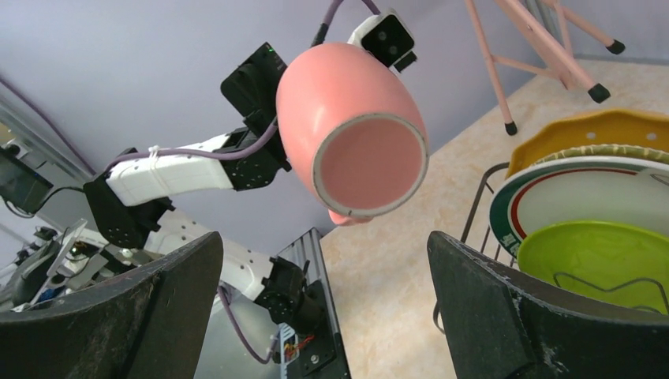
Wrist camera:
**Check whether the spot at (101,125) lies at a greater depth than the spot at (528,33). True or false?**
true

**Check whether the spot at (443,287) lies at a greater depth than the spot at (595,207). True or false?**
false

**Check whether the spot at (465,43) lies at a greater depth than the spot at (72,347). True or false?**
true

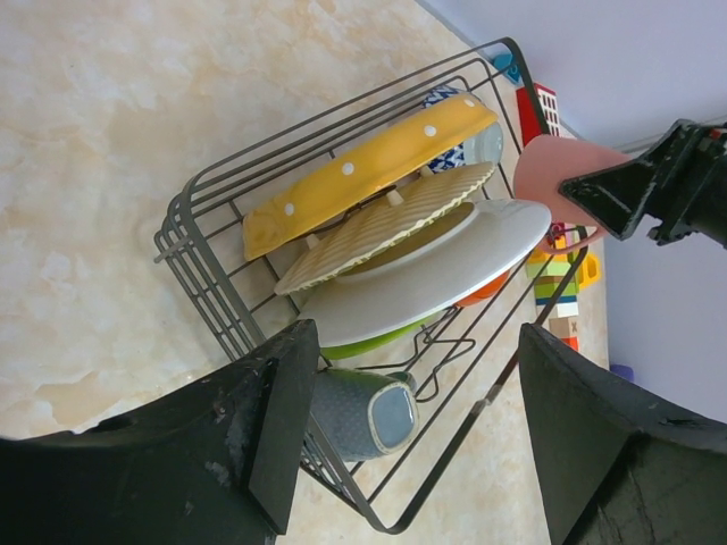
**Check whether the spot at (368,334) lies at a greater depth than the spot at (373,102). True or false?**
false

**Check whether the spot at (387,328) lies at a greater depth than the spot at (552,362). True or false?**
true

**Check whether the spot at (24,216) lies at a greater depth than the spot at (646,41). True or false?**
false

